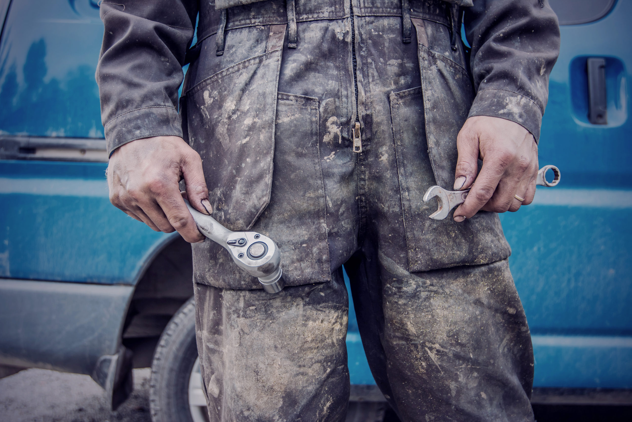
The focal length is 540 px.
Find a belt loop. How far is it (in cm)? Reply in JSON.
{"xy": [454, 25], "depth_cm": 82.6}
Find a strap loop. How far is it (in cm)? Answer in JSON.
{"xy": [220, 33], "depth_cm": 76.5}
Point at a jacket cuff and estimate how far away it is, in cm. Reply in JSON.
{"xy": [141, 126], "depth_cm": 70.5}
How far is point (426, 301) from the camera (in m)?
0.764
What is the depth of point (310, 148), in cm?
74.1
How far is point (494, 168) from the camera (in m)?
0.706
